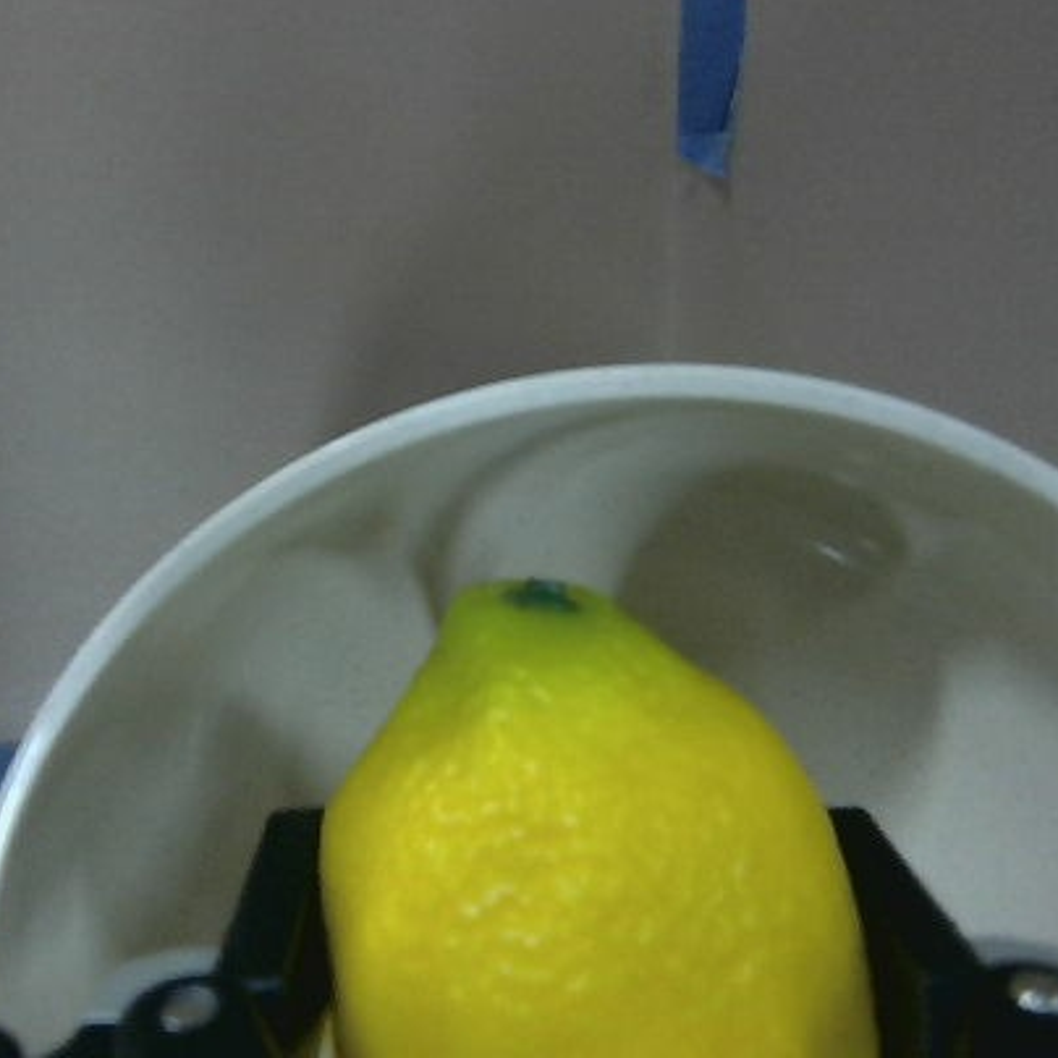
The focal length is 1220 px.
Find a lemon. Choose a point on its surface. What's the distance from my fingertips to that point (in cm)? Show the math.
Where the fingertips would meet: at (566, 868), depth ~ 16.0 cm
Lemon: at (580, 849), depth ~ 12.3 cm
Forward = object depth - fingertip depth = 12.3 - 16.0 = -3.7 cm
Right of the fingertips ~ -0.1 cm
Down from the fingertips ~ -1.5 cm
Straight-line distance = sqrt(forward**2 + right**2 + down**2) = sqrt((-3.7)**2 + (-0.1)**2 + (-1.5)**2) = 4.0 cm
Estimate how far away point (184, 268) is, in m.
0.192
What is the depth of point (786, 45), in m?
0.185
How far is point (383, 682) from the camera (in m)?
0.193
